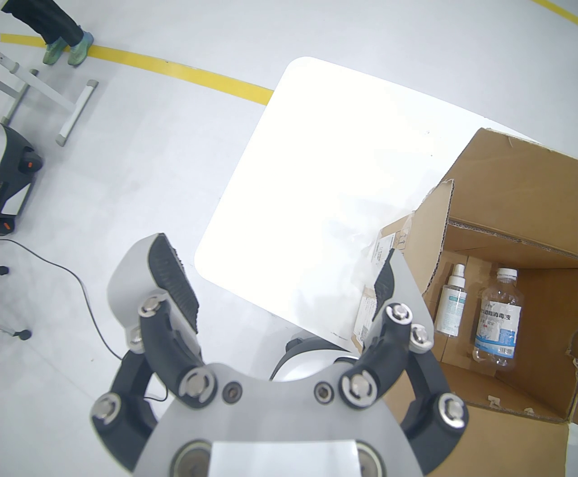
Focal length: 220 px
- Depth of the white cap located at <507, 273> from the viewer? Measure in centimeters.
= 37.0
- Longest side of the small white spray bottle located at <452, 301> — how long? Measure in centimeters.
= 13.6
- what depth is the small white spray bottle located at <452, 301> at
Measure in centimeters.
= 38.8
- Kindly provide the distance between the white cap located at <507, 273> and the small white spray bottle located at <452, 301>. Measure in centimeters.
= 11.2
